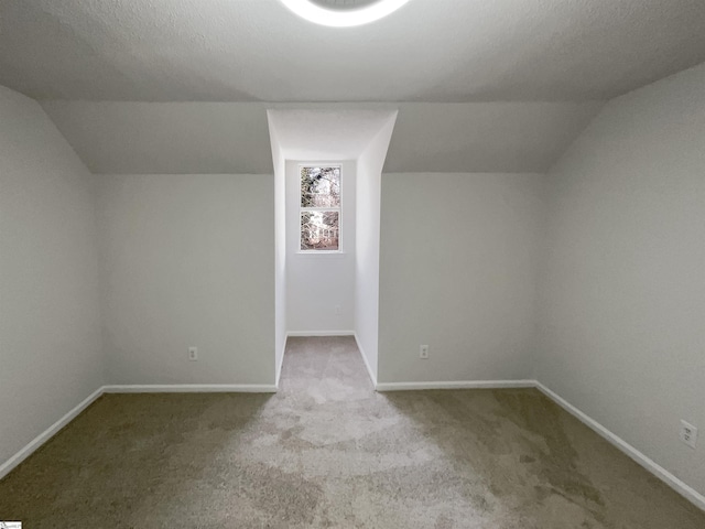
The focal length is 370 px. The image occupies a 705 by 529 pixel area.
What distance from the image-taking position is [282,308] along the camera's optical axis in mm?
4012

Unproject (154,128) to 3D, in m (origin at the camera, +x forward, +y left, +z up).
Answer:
(2.61, 1.39, 0.96)

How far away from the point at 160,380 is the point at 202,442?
3.28 feet

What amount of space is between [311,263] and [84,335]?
2.50 m

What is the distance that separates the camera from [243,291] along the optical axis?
3.10 metres

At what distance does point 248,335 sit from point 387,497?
1.72 metres

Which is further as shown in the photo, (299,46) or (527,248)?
(527,248)

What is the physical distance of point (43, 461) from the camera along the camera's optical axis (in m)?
2.19

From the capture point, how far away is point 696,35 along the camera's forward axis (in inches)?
63.5

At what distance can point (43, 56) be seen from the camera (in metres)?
1.79

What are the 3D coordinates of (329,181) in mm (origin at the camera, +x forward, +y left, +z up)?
(4812, 294, 1082)

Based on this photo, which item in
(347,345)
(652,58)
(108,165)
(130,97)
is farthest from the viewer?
(347,345)

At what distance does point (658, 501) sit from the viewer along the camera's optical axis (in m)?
1.92

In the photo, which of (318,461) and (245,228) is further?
(245,228)

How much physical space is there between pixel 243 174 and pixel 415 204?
143cm

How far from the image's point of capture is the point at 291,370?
362cm

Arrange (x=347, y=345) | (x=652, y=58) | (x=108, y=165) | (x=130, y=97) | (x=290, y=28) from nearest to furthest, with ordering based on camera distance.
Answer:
(x=290, y=28), (x=652, y=58), (x=130, y=97), (x=108, y=165), (x=347, y=345)

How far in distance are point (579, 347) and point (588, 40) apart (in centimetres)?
208

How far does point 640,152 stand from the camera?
2.26 meters

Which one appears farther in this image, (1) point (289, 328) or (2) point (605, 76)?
(1) point (289, 328)

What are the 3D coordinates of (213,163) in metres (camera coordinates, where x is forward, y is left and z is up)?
(2.90, 1.09, 0.79)

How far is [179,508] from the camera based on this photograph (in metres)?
1.83

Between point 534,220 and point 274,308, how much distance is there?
2.34 m
